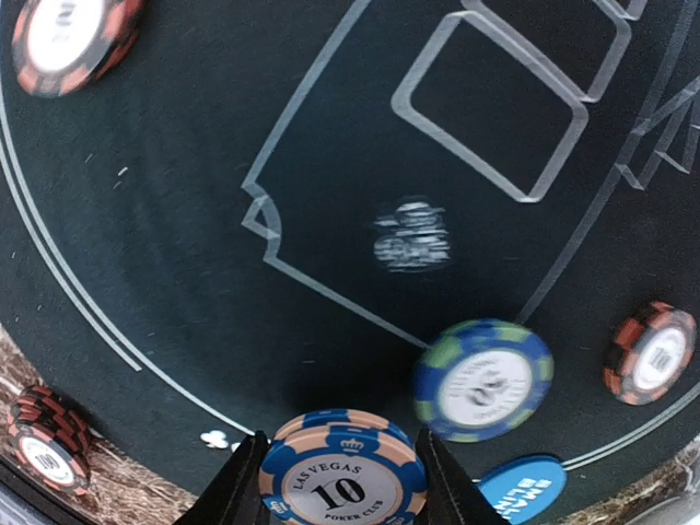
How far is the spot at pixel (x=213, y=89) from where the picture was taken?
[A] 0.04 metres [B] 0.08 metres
B
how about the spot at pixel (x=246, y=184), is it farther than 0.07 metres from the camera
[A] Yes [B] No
A
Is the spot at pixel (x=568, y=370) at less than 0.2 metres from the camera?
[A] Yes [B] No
A
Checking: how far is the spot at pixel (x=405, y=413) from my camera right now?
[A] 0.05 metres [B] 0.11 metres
B
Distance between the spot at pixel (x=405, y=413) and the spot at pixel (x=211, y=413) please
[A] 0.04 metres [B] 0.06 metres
B
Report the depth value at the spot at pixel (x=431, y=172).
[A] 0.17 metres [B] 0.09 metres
B
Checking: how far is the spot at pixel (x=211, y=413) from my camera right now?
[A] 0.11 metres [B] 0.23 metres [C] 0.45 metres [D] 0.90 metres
A
